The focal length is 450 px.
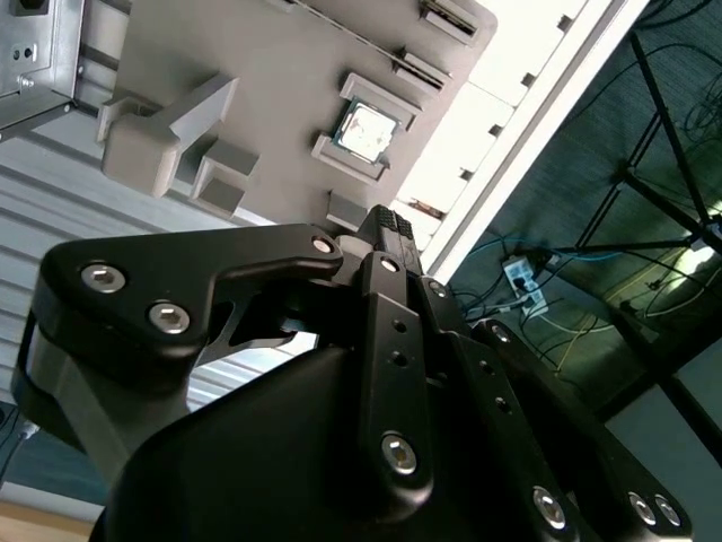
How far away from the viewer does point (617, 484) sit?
0.082 metres

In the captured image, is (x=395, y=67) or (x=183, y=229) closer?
(x=395, y=67)

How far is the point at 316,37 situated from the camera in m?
0.297

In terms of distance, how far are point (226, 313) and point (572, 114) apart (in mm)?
1258

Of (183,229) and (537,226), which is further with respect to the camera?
(537,226)

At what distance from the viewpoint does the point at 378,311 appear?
9.5 cm

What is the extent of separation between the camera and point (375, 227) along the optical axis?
0.156m

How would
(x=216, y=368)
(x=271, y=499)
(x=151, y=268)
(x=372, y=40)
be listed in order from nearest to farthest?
(x=271, y=499) → (x=151, y=268) → (x=372, y=40) → (x=216, y=368)

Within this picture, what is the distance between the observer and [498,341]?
0.389 feet

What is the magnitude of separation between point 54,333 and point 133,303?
1.3 cm

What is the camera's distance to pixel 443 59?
30.3 cm

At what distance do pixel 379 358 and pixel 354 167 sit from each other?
27.0 centimetres

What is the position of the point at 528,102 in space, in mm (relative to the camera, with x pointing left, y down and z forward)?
(-123, -122, 325)

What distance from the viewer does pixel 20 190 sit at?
14.26 inches

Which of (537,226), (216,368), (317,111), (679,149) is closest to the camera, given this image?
(317,111)

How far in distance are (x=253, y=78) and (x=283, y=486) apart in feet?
1.002

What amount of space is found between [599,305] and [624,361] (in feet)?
1.096

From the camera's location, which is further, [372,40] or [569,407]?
[372,40]

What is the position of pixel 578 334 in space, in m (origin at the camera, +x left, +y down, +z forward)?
(-0.737, 0.224, 1.501)

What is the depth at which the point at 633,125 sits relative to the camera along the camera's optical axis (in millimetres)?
1152

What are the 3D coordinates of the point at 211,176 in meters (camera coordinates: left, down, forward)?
(0.112, -0.070, 0.337)

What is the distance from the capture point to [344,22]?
292 millimetres
